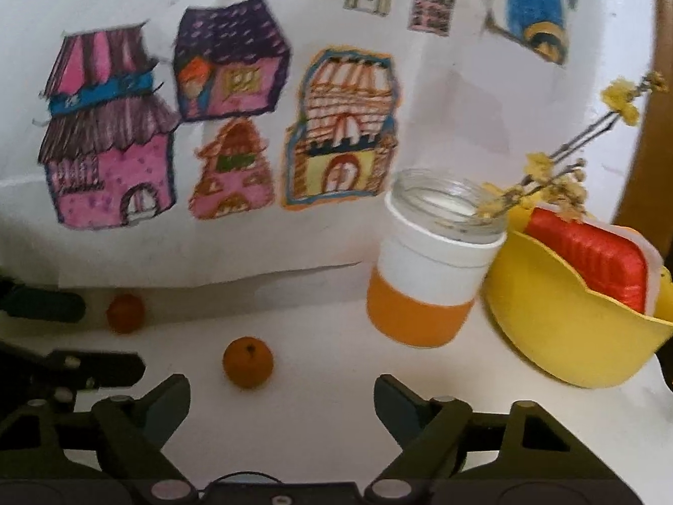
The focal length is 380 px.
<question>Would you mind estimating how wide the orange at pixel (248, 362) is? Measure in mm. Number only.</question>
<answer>29</answer>
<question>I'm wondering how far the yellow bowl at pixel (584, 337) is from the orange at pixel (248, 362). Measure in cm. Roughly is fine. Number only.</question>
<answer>22</answer>
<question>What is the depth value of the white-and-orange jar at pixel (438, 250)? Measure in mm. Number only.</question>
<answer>205</answer>
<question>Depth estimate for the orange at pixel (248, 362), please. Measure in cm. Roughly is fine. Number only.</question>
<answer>21</answer>
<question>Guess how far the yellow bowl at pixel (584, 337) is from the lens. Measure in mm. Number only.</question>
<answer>184</answer>
